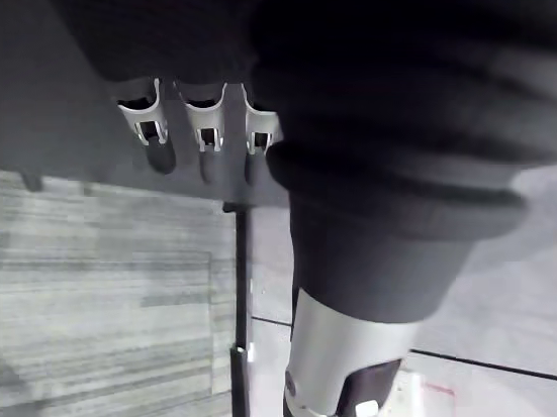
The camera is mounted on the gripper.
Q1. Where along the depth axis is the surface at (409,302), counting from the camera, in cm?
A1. About 7.0 cm from the camera.

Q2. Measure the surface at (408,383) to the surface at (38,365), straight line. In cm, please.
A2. Roughly 57.3 cm.

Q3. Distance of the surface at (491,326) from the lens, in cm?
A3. It's 34.4 cm away.

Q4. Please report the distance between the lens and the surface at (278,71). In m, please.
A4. Maybe 0.059 m.

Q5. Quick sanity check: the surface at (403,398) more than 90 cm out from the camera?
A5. no

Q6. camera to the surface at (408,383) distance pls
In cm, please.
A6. Estimated at 40.8 cm.

